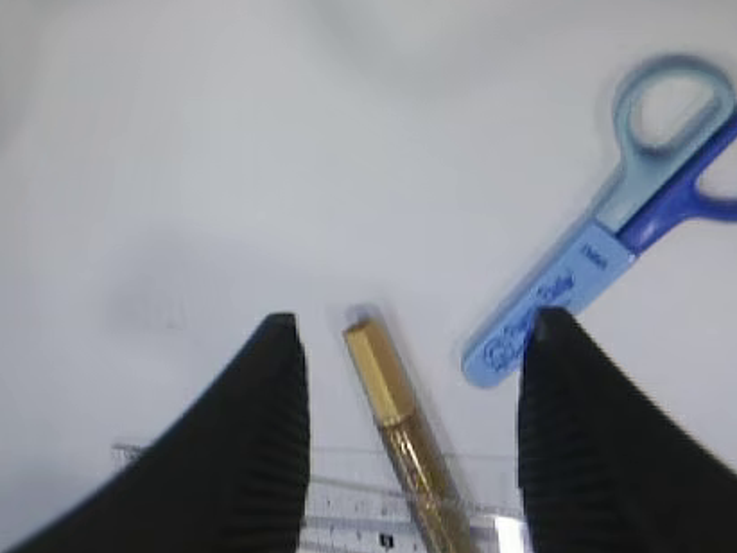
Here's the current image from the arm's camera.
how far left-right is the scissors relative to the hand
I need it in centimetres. right 7.2 cm
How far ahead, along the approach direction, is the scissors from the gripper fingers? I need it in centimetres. approximately 12.1 cm
